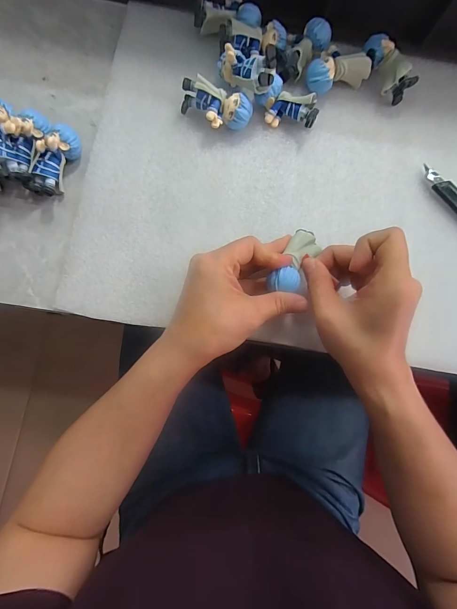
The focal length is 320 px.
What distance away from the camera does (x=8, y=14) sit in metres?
0.309

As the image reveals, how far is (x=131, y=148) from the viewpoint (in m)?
0.292

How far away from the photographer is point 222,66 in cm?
28.9

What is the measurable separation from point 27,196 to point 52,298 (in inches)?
3.81

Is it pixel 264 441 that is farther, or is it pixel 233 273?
pixel 264 441

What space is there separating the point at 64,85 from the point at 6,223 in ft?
0.481

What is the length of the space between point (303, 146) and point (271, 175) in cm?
4.6

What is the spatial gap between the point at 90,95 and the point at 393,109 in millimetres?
301

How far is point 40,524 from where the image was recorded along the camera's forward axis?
241 mm

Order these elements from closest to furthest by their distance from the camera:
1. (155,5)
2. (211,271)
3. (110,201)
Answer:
(211,271)
(110,201)
(155,5)

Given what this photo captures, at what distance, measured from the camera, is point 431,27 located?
302 millimetres

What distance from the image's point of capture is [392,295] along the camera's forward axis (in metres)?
0.205

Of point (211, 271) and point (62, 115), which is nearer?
point (211, 271)

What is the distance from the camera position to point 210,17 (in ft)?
0.957

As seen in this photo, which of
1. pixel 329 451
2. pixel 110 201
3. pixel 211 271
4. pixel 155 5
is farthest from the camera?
pixel 329 451

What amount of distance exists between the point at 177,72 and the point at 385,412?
35.4cm

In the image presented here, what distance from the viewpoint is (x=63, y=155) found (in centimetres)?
27.5

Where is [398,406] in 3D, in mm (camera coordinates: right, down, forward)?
(122, 73, 227)

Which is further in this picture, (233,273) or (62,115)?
(62,115)

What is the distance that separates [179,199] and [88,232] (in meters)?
0.085

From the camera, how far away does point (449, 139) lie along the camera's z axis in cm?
32.0

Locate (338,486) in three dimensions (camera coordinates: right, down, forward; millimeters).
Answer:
(151, 250, 435)

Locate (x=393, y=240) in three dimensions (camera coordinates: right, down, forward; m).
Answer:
(0.107, -0.041, 0.206)
